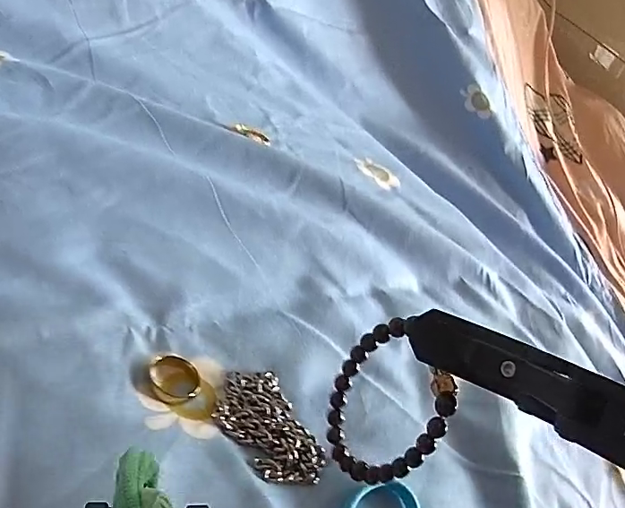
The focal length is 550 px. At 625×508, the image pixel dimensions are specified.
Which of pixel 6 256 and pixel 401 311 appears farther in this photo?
pixel 401 311

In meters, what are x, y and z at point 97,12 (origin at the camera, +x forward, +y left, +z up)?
(0.438, 0.171, 0.225)

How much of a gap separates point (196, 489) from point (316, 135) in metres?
0.377

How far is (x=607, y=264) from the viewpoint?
2.866 ft

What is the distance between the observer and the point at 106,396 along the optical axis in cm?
19.2

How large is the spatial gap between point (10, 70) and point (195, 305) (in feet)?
0.770

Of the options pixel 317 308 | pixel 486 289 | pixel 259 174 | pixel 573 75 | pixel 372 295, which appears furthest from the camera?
pixel 573 75

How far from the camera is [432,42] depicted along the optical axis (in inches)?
27.07

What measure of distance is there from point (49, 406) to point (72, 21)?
36.9cm

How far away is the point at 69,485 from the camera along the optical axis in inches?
6.09

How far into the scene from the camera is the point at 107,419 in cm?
18.4

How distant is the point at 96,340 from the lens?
211 millimetres

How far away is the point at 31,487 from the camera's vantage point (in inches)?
5.80

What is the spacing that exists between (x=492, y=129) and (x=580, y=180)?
0.448m

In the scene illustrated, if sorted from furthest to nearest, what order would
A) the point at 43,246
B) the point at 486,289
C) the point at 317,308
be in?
the point at 486,289 → the point at 317,308 → the point at 43,246

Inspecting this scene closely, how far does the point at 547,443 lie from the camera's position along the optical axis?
1.031 ft

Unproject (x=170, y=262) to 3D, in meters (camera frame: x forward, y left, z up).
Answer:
(0.270, 0.070, -0.004)

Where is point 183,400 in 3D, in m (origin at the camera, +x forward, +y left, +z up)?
(0.211, 0.051, -0.058)

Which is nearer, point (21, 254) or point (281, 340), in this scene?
point (21, 254)

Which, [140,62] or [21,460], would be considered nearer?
[21,460]

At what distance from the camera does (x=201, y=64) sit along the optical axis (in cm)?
48.8

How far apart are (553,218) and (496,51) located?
280mm

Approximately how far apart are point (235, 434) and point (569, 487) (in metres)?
0.222
